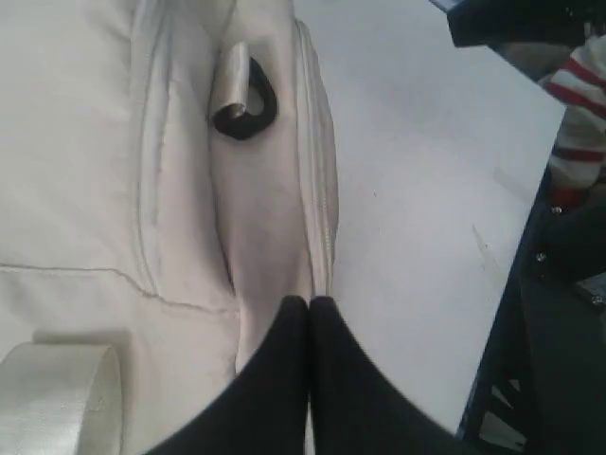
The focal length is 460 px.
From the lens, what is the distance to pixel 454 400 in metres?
0.37

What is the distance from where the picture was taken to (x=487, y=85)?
609mm

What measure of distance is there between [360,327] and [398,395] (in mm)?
312

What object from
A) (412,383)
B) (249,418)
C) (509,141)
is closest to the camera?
(249,418)

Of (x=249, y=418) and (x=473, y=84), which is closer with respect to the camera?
(x=249, y=418)

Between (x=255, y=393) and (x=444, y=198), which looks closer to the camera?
(x=255, y=393)

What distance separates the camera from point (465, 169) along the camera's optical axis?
20.31 inches

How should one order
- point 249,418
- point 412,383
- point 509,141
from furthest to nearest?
point 509,141, point 412,383, point 249,418

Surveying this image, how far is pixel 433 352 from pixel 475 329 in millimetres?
53

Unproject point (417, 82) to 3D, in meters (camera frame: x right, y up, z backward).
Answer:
(0.139, 0.149, -0.563)

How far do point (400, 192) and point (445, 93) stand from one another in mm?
179

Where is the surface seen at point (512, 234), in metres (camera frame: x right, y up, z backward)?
(0.220, -0.029, -0.489)

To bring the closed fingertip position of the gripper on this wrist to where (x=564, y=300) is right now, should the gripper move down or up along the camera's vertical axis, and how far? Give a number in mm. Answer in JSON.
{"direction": "down", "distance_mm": 61}

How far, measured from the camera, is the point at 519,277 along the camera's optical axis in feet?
1.51

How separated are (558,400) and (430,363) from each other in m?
0.13

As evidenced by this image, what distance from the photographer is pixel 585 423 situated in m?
0.41

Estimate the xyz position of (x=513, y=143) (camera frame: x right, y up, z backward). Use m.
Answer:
(0.255, 0.075, -0.564)

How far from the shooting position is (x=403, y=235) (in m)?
0.44

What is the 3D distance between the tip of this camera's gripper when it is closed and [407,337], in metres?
0.29

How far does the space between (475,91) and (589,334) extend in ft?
1.01

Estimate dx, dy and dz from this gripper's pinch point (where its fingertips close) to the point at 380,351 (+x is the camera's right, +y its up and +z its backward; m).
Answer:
(0.061, -0.083, -0.253)

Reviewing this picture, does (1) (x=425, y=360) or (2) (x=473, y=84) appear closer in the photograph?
(1) (x=425, y=360)

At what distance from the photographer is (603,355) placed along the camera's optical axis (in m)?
0.45

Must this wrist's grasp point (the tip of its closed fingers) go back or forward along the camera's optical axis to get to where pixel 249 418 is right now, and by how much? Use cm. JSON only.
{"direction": "back", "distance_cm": 5.2}

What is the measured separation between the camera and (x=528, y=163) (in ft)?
1.82

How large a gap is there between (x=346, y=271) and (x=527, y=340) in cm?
18.4

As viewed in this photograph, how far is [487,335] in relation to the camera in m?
0.41
